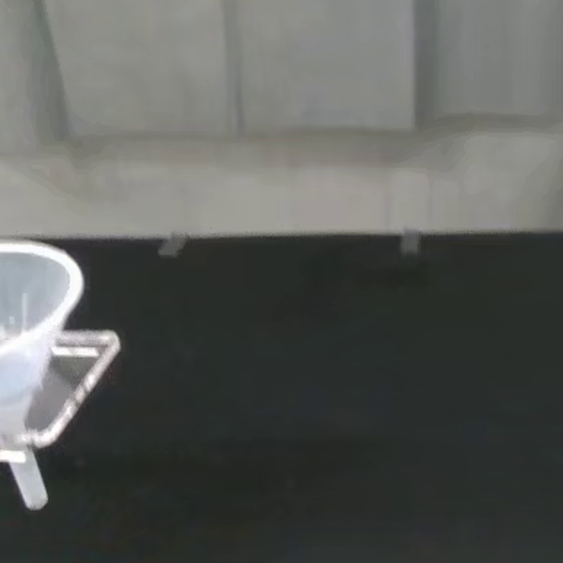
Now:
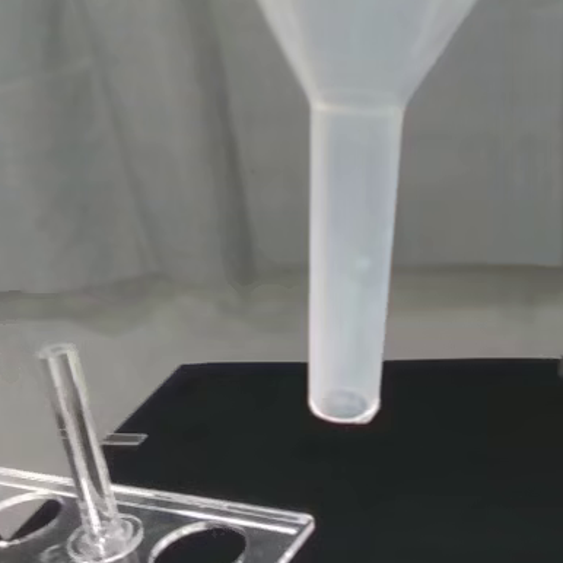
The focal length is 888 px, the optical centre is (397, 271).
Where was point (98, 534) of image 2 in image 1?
out of view
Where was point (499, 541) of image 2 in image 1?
[326, 421]
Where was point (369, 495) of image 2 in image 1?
[188, 377]
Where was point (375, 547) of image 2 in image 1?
[191, 434]
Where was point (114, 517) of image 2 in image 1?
out of view
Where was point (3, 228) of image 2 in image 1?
out of view
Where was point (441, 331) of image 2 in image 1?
[285, 203]
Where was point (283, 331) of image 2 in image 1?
[112, 204]
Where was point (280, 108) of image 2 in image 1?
out of view
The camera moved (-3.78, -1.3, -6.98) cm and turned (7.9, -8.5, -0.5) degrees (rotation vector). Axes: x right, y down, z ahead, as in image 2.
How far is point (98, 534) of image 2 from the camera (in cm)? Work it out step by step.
Same point in image 1: out of view, so can't triangulate
Depth ≈ 62.5 cm
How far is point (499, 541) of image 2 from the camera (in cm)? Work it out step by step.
Same point in image 1: (326, 421)
Lens distortion: small
With the camera's turn undone = (326, 421) rotated by (-7.9, 8.5, 0.5) degrees = (456, 551)
Disparity in x = 456 − 499 = -43 px
Pixels from centre = 456 − 397 = 59 px
Depth = (focal length × move right − pixels from centre × move ahead) / disparity = (888 × (-3.78) − 59 × (-6.98)) / (-43) = (-3356.64 − (-411.82)) / (-43) = -2944.82 / (-43) = 68.5 cm
